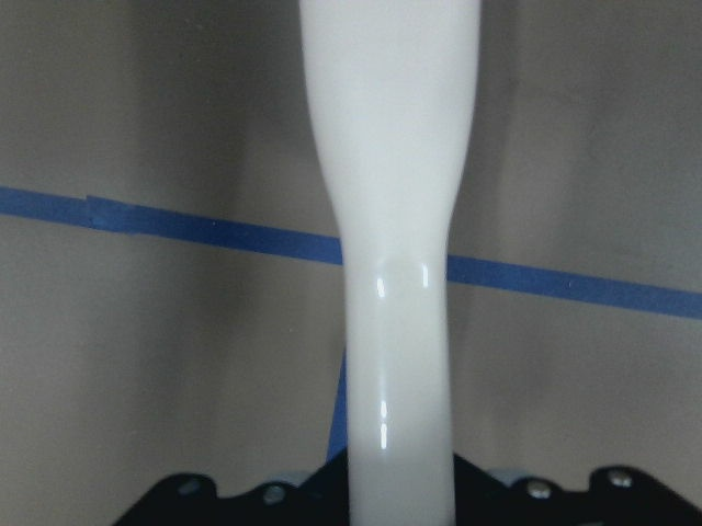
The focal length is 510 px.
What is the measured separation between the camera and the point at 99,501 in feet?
0.700

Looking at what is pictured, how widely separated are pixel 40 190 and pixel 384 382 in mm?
140

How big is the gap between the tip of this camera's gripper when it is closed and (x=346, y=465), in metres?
0.040

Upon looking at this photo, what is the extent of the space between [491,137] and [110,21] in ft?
0.425

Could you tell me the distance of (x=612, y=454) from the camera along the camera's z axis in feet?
0.671

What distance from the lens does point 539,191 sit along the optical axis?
0.176 metres

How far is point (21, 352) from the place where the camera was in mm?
194

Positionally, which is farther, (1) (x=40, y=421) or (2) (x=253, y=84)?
(1) (x=40, y=421)

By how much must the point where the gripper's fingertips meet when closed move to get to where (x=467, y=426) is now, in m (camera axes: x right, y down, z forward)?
(0.033, 0.006, 0.042)

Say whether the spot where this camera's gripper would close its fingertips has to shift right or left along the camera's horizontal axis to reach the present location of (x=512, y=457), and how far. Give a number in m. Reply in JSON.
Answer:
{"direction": "right", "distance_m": 0.052}

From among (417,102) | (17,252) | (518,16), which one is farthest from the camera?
(17,252)

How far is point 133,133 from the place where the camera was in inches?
6.74

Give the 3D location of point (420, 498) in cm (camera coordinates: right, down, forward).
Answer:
(1.5, 5.7, 12.1)

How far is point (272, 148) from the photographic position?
0.562 ft

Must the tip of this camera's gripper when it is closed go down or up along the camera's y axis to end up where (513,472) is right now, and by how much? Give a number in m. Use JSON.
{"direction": "down", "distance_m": 0.025}

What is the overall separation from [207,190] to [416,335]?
94 mm

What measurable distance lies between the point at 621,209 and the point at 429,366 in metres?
0.101

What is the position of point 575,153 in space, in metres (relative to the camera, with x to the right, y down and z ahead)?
(0.074, -0.036, 0.173)

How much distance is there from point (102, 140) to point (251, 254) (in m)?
0.063

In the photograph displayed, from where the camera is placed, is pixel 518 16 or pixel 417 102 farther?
pixel 518 16

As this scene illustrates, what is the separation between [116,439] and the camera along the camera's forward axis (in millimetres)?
205

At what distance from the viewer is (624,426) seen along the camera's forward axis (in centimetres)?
20.2

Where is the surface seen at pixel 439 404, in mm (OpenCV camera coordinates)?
(20, 36, 126)

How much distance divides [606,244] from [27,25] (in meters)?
0.208

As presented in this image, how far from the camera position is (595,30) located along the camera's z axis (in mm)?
162

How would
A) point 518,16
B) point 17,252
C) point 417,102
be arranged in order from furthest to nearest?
point 17,252, point 518,16, point 417,102

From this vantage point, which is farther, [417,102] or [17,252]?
[17,252]
